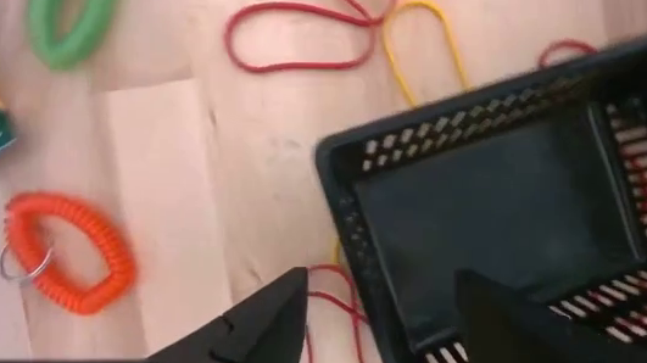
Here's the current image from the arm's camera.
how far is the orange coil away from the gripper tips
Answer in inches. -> about 6.5 in
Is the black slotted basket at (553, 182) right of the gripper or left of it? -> right
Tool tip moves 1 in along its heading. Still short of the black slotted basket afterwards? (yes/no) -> yes
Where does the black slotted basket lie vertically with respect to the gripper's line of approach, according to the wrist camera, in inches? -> up 0.1 in
